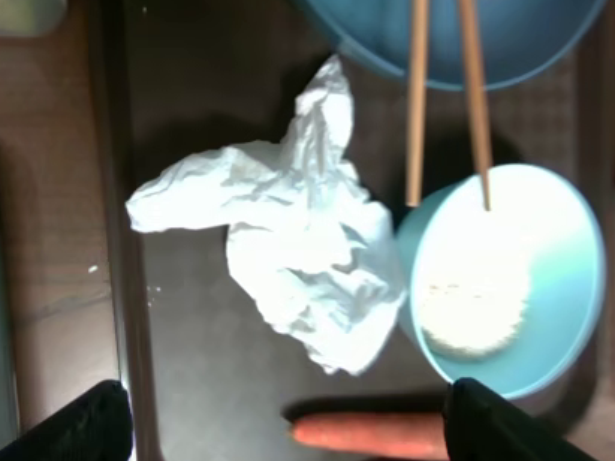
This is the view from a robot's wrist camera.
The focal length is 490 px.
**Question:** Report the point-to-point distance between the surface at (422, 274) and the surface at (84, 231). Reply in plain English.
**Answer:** Taking depth into account, the surface at (422, 274) and the surface at (84, 231) are 175 millimeters apart.

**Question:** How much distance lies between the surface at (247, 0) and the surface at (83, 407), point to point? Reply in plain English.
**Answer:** The estimated distance from the surface at (83, 407) to the surface at (247, 0) is 213 millimeters.

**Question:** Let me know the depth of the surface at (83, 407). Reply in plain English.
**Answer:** The surface at (83, 407) is at a depth of 79 millimeters.

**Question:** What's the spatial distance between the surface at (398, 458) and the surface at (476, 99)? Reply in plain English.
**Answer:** In the real scene, the surface at (398, 458) and the surface at (476, 99) are separated by 204 millimeters, point to point.

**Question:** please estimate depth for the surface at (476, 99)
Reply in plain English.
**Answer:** From the viewpoint of this photo, the surface at (476, 99) is 219 millimeters away.

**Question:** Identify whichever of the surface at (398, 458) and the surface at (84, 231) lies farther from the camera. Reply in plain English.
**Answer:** Given the surface at (398, 458) and the surface at (84, 231), the farther one from the lens is the surface at (398, 458).

